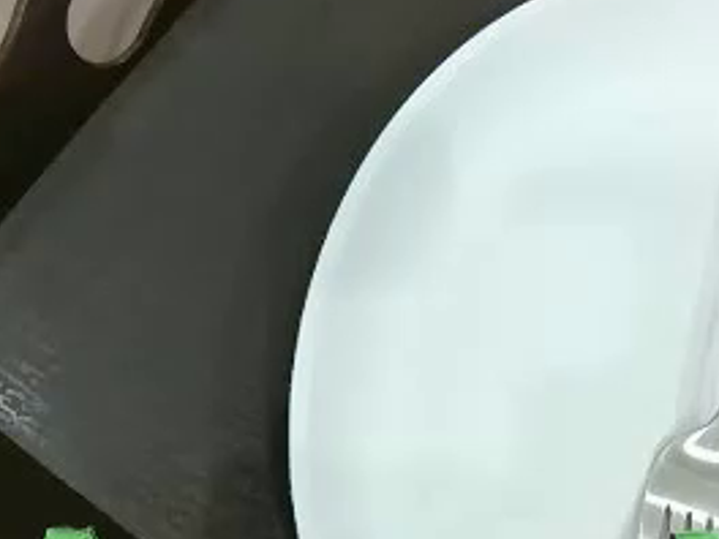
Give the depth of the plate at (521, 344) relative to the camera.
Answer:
0.238m
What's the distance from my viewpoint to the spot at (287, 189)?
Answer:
0.249m
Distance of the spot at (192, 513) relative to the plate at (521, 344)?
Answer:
0.091m
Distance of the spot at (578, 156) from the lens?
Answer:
0.245m
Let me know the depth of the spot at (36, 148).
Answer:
0.235m
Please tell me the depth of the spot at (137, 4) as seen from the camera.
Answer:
0.249m
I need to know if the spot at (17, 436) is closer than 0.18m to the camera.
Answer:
no
